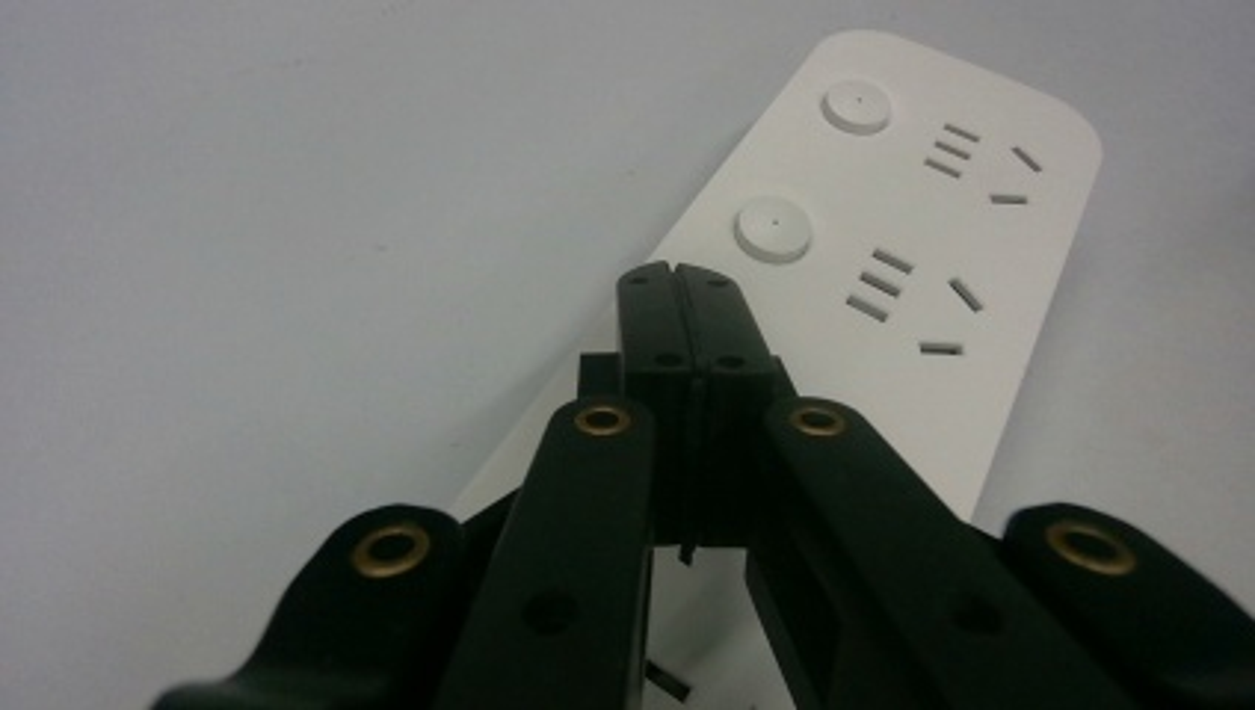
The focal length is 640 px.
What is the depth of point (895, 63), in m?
0.150
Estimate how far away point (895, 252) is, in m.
0.123
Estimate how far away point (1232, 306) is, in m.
0.157
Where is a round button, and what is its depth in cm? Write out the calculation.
Pixel: (856, 102)
Endpoints: (824, 107), (889, 107)
Apparent size = 889 - 824 = 65 px
Real size ≈ 1.4 cm
Distance = focal length * real size / apparent size = 640 * 1.4 / 65 = 13.8 cm
